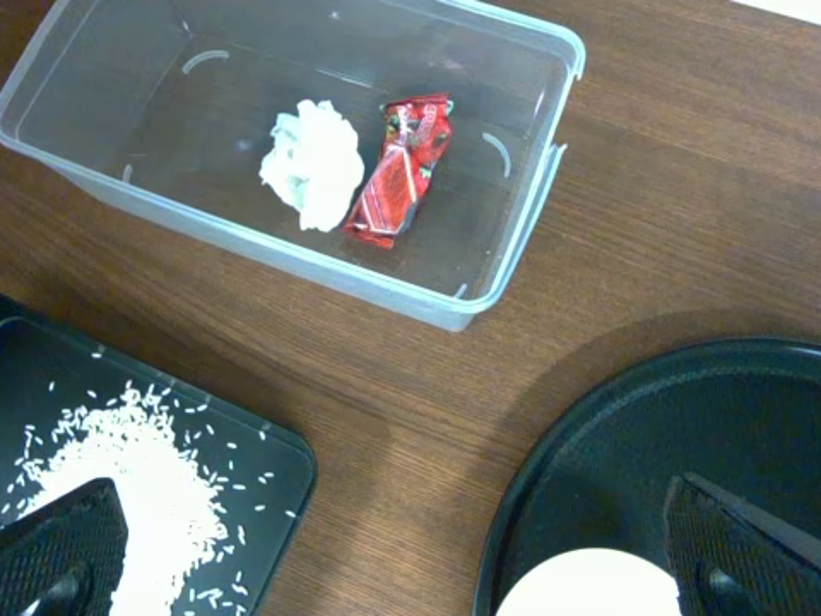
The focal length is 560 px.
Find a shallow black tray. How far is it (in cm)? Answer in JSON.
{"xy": [779, 416], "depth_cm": 35.3}
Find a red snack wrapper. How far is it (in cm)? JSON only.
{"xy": [418, 117], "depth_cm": 39.6}
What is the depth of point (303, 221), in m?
0.381
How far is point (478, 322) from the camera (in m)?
0.381
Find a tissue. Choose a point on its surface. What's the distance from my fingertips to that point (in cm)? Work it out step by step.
Where the fingertips would meet: pixel (391, 506), depth ≈ 9.5 cm
Tissue: pixel (312, 168), depth ≈ 37.4 cm
Ahead = object depth − fingertip depth = 37.4 − 9.5 = 27.9 cm
Right of the fingertips ≈ -5.6 cm
Down from the fingertips ≈ -12.9 cm
Total distance = √(ahead² + right² + down²) = √(27.9² + (-5.6)² + (-12.9)²) = 31.2 cm
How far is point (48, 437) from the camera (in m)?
0.363
